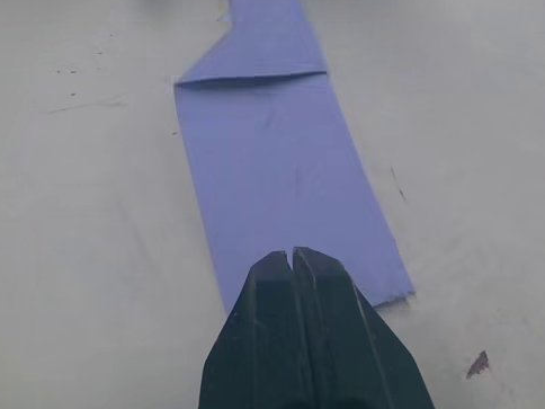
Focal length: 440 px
the surface at [502, 371] range from camera: 4 in
the surface at [124, 64] depth from viewpoint: 6 in
which farther the surface at [190, 106] vs the surface at [104, 238]: The surface at [190, 106]
closest to lens, the surface at [314, 229] or the surface at [333, 68]: The surface at [314, 229]
the surface at [449, 301] camera depth: 4 in
